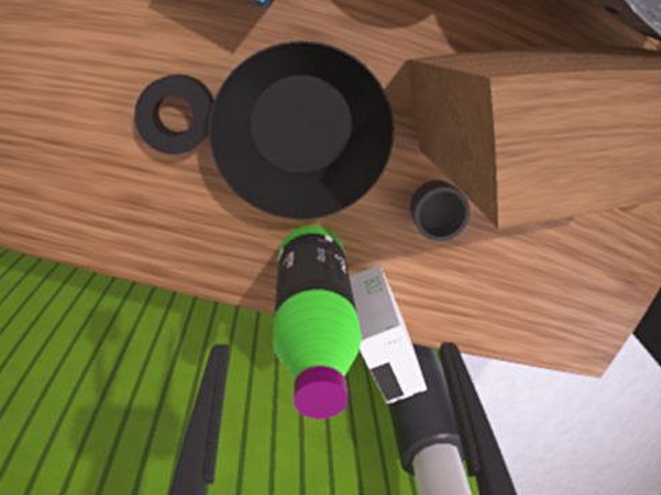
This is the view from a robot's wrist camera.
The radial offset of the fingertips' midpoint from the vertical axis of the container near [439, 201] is 12.0 cm.
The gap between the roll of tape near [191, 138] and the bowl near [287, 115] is 1.1 cm.
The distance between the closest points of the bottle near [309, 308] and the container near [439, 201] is 6.4 cm.
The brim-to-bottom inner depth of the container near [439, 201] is 1.7 cm.
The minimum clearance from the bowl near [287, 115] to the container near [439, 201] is 4.5 cm.
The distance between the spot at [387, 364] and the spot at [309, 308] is 9.9 cm.
